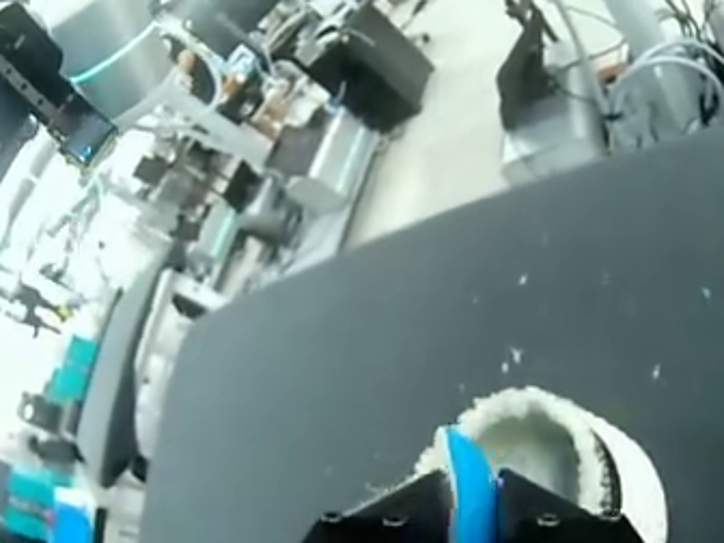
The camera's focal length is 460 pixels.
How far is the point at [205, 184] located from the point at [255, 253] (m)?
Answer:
It comes to 1.38 metres.
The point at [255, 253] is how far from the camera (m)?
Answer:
Maybe 2.78 metres.
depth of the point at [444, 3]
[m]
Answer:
I'd estimate 2.84 metres.
